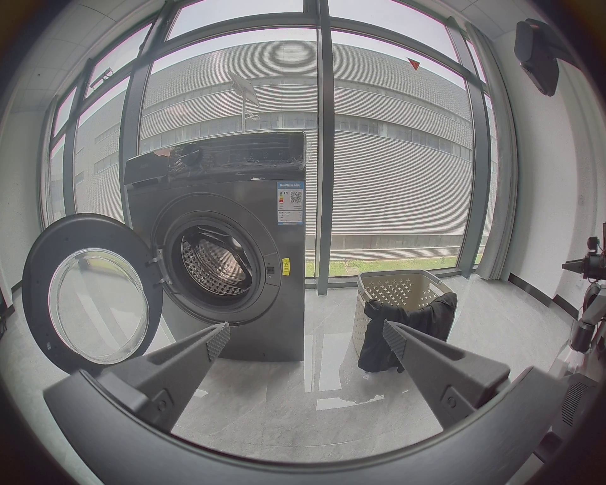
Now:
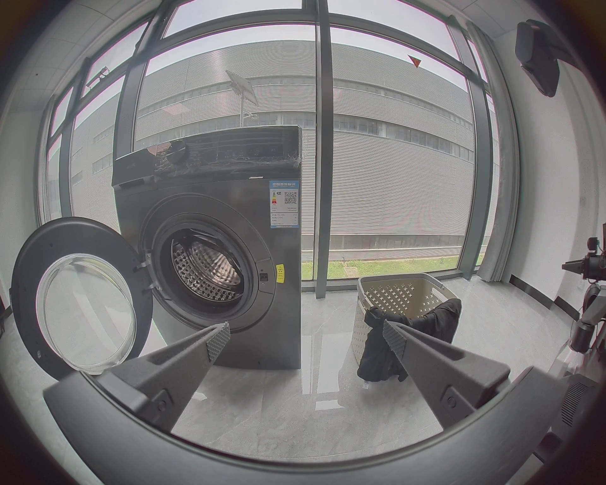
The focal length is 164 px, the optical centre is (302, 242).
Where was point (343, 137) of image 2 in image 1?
[343, 137]
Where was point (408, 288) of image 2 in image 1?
[406, 284]
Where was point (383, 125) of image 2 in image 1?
[384, 125]
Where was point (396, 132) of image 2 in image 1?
[397, 132]
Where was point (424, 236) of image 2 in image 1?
[423, 235]
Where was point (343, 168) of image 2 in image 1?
[344, 168]
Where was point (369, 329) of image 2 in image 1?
[369, 320]
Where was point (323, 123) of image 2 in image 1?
[325, 124]
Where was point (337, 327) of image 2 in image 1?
[339, 322]
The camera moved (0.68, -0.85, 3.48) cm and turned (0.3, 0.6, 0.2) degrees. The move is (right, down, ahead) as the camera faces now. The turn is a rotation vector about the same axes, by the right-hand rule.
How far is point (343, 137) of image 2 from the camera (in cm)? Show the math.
Match in image 1: (343, 137)
Lens distortion: too large to triangulate
Depth ≈ 89.2 cm
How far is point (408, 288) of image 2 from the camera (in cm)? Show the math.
Match in image 1: (406, 284)
Lens distortion: too large to triangulate
Depth ≈ 67.1 cm
